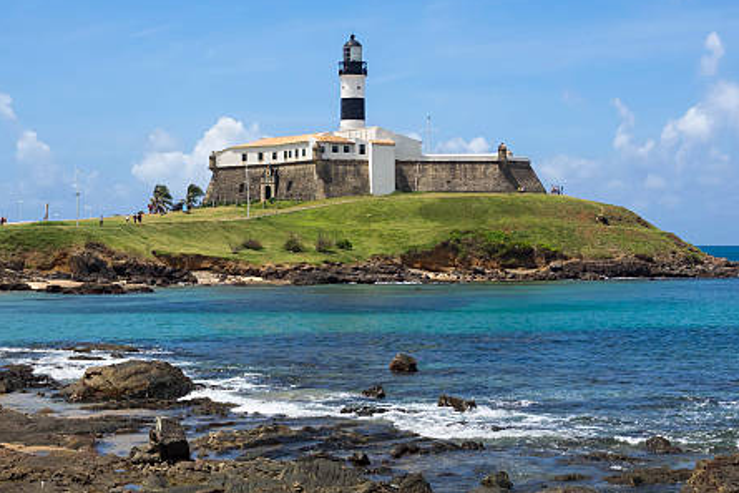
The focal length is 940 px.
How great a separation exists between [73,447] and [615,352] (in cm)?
2786

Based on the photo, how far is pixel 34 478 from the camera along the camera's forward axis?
17.7 meters

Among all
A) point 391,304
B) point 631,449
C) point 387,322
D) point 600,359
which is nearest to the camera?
point 631,449

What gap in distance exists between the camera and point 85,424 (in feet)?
78.0

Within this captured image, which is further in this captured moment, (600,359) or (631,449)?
(600,359)

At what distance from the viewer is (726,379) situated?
3389 cm

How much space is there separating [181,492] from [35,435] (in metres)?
6.85

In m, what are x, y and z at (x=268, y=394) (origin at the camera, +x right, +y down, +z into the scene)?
(-3.27, 4.77, 30.43)

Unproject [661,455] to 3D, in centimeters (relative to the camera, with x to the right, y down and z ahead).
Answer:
(659, 472, 2141)

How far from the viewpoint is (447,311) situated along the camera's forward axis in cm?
6535

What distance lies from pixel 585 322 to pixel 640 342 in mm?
10724

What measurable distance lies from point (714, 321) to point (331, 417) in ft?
134

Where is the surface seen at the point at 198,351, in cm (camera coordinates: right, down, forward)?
(-782, 478, 4297)

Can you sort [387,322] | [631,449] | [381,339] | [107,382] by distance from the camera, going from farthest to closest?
[387,322], [381,339], [107,382], [631,449]

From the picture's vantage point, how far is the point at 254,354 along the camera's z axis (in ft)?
136

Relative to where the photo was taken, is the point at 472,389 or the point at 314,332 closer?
the point at 472,389

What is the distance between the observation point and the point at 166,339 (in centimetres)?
4807

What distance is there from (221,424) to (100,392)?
573 cm

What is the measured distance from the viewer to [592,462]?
20562 millimetres

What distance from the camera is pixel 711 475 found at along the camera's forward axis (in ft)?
56.7

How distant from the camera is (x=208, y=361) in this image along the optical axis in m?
39.5

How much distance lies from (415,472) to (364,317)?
40.3m

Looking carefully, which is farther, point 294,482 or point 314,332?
point 314,332
